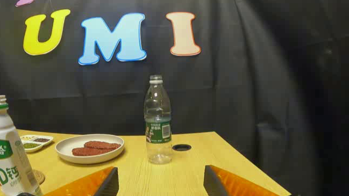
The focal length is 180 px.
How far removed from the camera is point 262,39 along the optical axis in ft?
2.422

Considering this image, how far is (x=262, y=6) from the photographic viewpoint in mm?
720

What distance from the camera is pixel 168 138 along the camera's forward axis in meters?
0.389

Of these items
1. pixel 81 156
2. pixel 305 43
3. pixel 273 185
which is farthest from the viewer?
pixel 305 43

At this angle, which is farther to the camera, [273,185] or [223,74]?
[223,74]

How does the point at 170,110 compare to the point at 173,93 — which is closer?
the point at 170,110

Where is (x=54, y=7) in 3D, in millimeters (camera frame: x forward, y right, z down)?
(681, -658, -591)

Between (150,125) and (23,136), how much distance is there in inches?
20.24

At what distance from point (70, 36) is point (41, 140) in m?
0.583

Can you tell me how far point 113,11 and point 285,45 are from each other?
85.8 cm

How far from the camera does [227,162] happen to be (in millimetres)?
379

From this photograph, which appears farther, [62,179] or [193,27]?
[193,27]

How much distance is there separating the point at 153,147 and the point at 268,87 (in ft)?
2.014

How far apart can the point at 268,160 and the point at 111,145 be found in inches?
27.03

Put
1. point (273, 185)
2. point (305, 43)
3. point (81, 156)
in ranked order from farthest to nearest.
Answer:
point (305, 43), point (81, 156), point (273, 185)

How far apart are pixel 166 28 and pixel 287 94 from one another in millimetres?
665

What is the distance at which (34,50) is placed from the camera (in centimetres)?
66.9

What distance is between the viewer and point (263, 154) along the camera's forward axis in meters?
0.707

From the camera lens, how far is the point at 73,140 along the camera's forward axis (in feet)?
1.558

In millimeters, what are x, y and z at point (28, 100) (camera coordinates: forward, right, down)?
(663, -732, 12)

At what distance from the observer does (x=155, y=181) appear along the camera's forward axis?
11.73 inches

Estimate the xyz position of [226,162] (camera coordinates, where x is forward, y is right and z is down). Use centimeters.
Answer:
(38.1, 12.6, 17.3)

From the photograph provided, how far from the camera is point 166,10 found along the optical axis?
0.794 m
